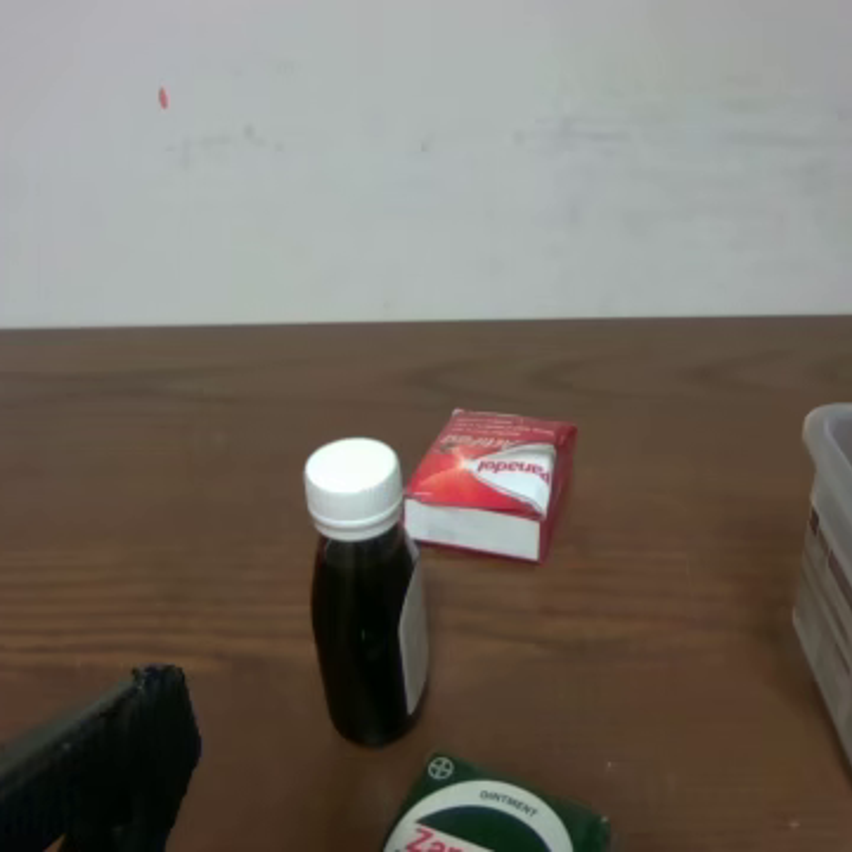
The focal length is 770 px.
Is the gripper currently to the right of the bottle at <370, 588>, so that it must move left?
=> Yes.
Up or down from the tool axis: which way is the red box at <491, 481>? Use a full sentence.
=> To aim directly at the red box at <491, 481>, the end effector must shift, in its own frame, down.
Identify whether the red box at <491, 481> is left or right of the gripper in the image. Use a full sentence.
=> The lateral correction needed for the red box at <491, 481> is to the left.
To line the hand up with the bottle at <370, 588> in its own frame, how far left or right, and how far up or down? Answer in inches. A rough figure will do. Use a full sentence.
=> The alignment correction needed for the bottle at <370, 588> in the gripper's own frame is 2 in to the left and 3 in down.
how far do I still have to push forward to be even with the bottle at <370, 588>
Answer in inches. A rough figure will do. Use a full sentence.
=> The gripper's remaining advance to be level with the bottle at <370, 588> is 5 in.
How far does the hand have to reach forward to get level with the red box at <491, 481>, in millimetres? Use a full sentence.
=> The axial distance from the jaws to the red box at <491, 481> is 249 mm.
